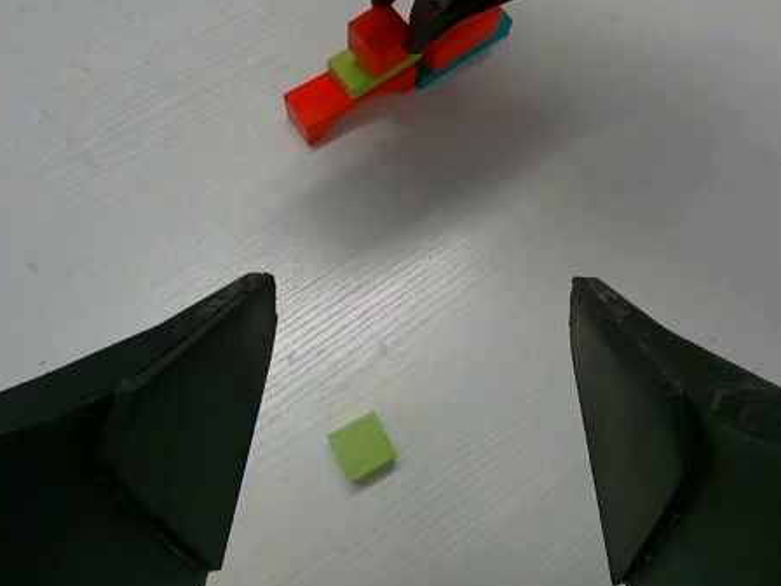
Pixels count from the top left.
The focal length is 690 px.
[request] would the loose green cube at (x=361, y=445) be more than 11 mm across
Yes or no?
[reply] yes
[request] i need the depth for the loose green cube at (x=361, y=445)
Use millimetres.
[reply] 336 mm
